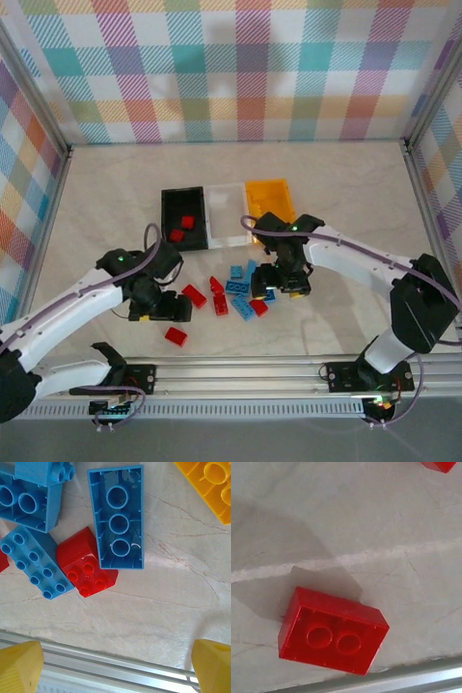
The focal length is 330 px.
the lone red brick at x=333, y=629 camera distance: 161 millimeters
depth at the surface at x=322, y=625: 157 millimeters
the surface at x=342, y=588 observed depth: 176 millimeters
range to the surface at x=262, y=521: 153 millimeters
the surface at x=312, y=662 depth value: 162 millimeters
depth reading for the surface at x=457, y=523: 174 millimeters
